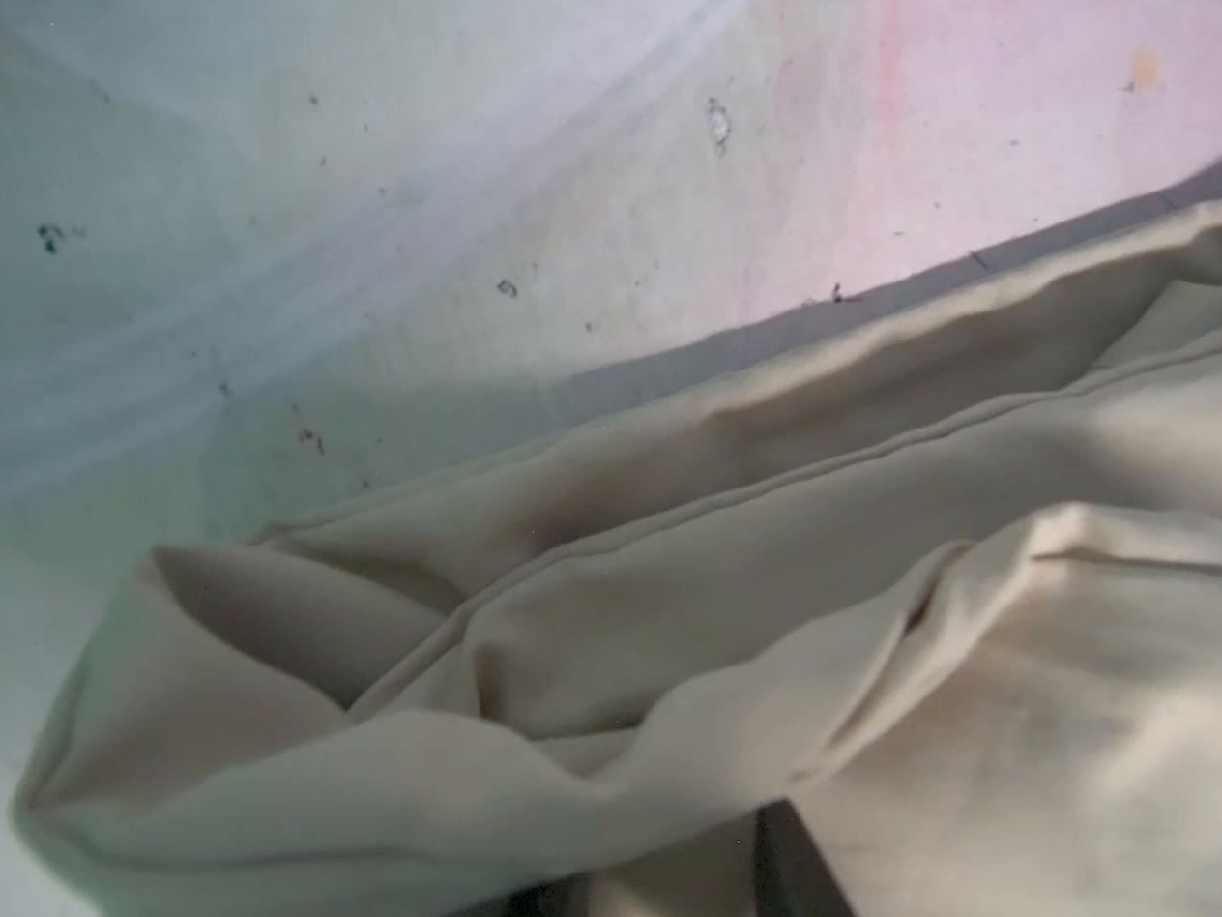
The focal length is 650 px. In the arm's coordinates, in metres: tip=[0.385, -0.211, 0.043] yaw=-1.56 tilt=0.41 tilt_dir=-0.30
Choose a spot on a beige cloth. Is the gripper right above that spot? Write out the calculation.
Beige cloth: pixel (954, 481)
Spot straight below the gripper: (641, 719)
Gap right in the image ~ 0.055 m
Gap up in the image ~ 0.042 m
Image right, in the arm's axes = (cos(yaw), sin(yaw)) = (cos(-1.56), sin(-1.56)) = (0.011, -1.000)
Image up, in the arm's axes = (-sin(yaw), cos(yaw)) = (1.000, 0.011)
Move = gap right * image right + gap up * image up = 0.055 * (0.011, -1.000) + 0.042 * (1.000, 0.011) = (0.043, -0.055) m
Target = tip + move = (0.385, -0.211) + (0.043, -0.055) = (0.428, -0.266) m
Distance to move = sqrt(0.043**2 + (-0.055)**2) = 0.070 m
Lined up (within 0.02 m)? 0.070 >= 0.02, so no
